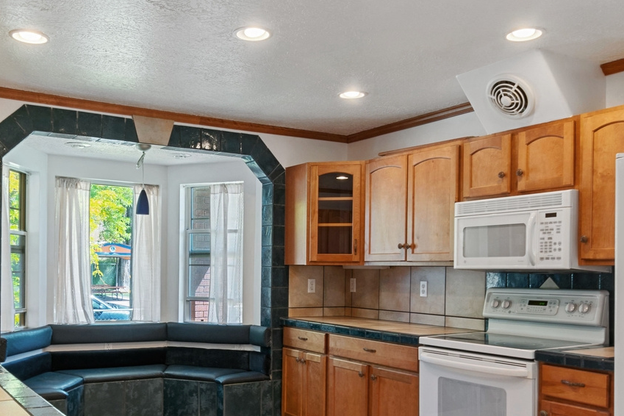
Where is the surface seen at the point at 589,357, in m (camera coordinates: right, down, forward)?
(1.13, 0.62, 2.69)

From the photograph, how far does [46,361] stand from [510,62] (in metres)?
3.55

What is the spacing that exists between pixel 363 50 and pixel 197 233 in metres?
2.94

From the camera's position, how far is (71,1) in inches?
102

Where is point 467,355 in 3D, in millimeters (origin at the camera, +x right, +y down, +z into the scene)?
(760, 736, 3180)

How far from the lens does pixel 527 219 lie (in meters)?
3.27

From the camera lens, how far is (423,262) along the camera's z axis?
398 cm

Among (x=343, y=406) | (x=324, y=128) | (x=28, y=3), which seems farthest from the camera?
(x=324, y=128)

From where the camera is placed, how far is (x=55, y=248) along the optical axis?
5.12 m

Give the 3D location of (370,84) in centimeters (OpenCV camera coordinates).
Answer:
(31, -67, 374)

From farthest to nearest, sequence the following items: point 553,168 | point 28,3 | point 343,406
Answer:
point 343,406, point 553,168, point 28,3

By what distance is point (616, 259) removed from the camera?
2513 millimetres

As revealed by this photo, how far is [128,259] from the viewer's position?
5.59m

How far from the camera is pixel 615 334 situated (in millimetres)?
2493

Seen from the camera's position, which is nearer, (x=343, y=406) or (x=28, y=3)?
(x=28, y=3)

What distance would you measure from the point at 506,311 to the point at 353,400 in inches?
42.0

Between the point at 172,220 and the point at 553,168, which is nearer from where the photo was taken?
the point at 553,168

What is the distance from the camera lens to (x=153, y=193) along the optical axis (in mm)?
5663

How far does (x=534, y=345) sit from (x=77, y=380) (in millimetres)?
2894

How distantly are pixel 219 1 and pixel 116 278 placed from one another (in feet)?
11.6

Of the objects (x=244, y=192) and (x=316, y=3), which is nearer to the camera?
(x=316, y=3)

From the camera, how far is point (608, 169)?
3.03m

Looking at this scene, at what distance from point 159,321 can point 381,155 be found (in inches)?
95.4
